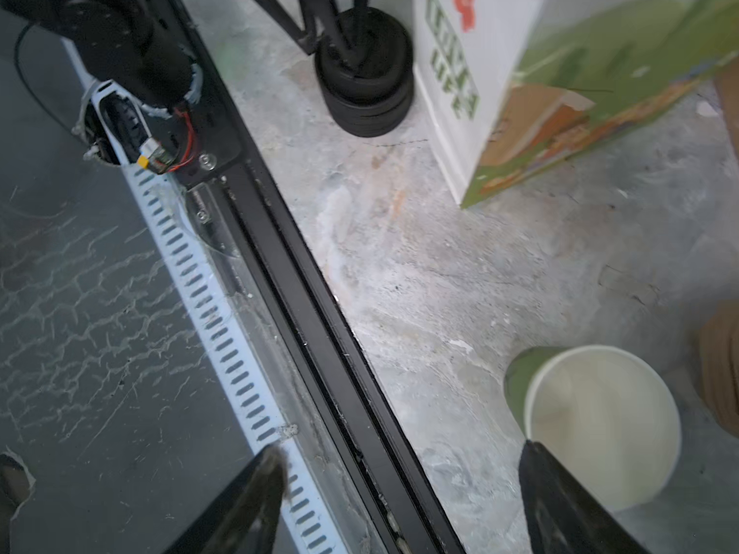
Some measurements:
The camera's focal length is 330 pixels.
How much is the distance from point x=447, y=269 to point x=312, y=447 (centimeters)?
19.9
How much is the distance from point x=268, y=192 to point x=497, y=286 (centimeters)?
24.2
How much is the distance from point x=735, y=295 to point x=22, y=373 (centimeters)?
68.4
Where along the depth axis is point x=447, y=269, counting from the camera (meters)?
0.312
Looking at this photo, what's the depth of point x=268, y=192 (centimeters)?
34.0
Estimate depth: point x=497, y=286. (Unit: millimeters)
305
